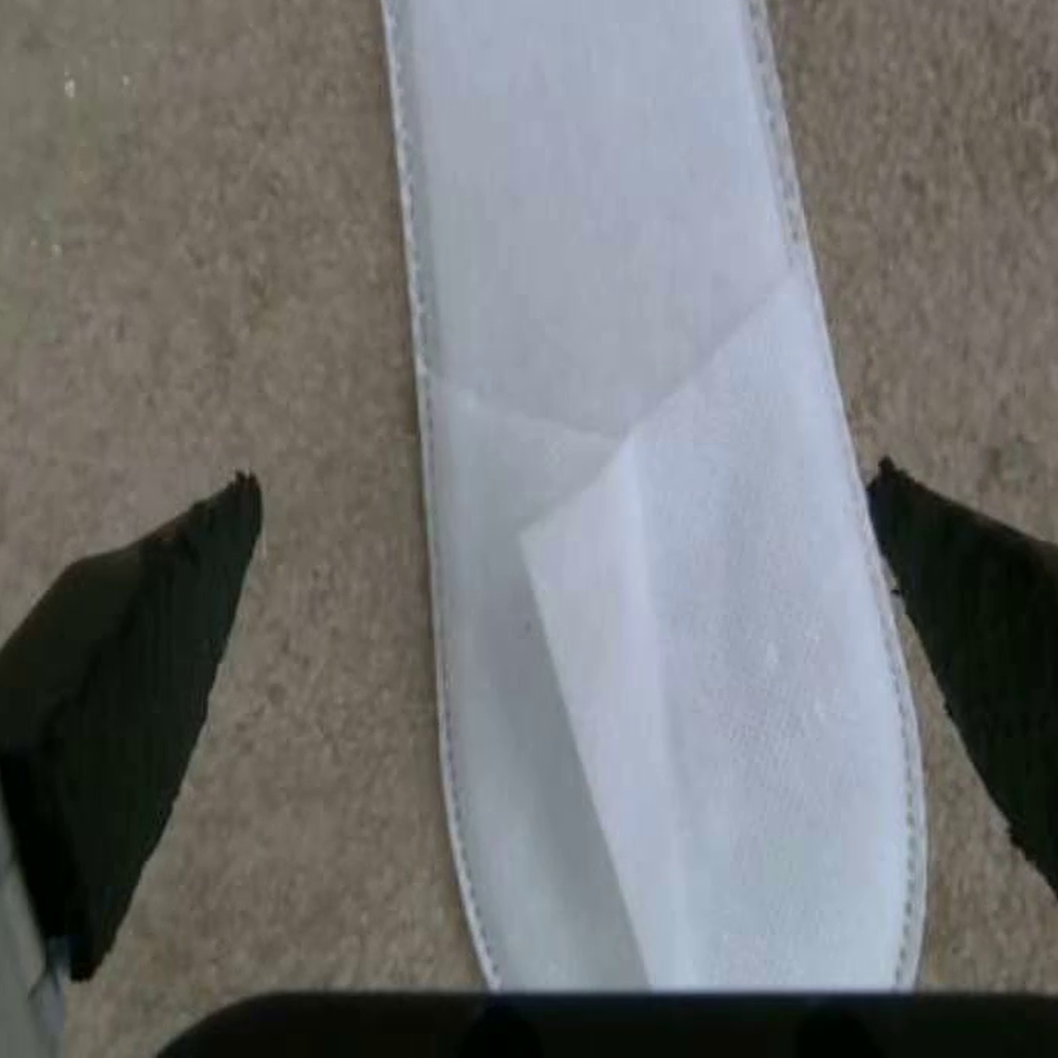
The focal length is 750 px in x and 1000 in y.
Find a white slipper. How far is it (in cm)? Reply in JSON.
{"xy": [679, 747], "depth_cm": 16.6}
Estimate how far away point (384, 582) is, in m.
0.186
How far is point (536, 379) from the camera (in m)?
0.176
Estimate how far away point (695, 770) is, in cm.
16.5
